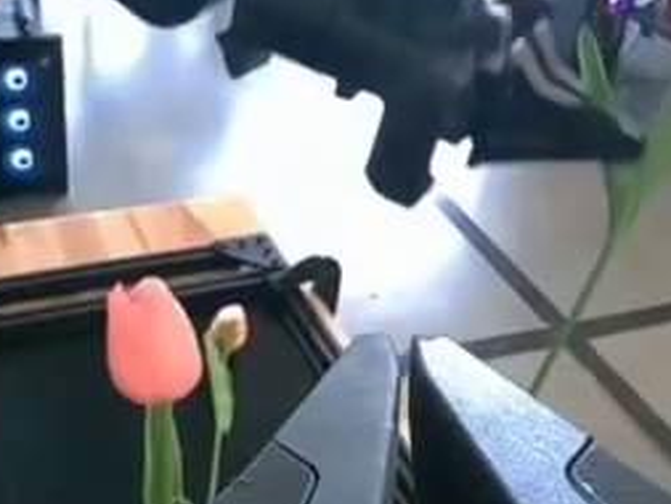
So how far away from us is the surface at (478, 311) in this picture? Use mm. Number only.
2268
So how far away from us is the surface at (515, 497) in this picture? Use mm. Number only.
68
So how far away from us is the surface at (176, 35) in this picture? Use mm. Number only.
3541
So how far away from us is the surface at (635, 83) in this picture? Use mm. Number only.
3601
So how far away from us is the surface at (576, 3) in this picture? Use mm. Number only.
3463
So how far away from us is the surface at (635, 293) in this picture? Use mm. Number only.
2426
